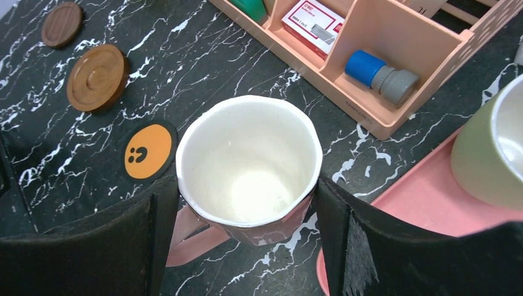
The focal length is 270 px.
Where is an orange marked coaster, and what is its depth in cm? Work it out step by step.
Location: (151, 143)
Edge pixels: (149, 122), (149, 181)
Span in the image = 181 - 122 = 59 px
Physical span ≈ 8.0 cm
Depth = focal length * physical span / span in the image = 270 * 8.0 / 59 = 36.6 cm
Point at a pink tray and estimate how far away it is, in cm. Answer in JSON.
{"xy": [425, 200], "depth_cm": 23.4}
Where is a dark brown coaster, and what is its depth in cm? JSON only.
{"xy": [62, 24], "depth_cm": 46.1}
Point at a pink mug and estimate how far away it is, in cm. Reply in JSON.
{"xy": [249, 154], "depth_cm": 18.0}
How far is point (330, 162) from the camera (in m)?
0.27
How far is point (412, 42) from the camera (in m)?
0.21
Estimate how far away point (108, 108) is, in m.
0.39
